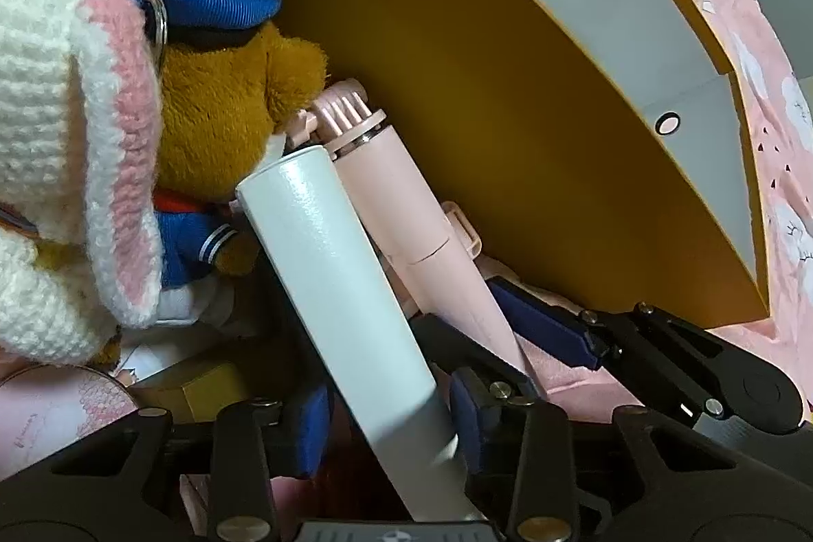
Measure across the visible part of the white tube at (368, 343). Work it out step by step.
Physical size ~ 2.4 cm
Endpoints: (325, 364), (407, 325)
Size in the image = sqrt((407 - 325)**2 + (364 - 325)**2) = 91 px
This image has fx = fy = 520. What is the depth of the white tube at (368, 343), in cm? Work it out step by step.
Distance = focal length * physical size / size in the image = 520 * 2.4 / 91 = 13.7 cm
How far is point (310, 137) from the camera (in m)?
0.164
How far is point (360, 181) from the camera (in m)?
0.172
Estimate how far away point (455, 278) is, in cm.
18.5
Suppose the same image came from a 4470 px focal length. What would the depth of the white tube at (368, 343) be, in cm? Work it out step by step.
Distance = focal length * physical size / size in the image = 4470 * 2.4 / 91 = 117.9 cm
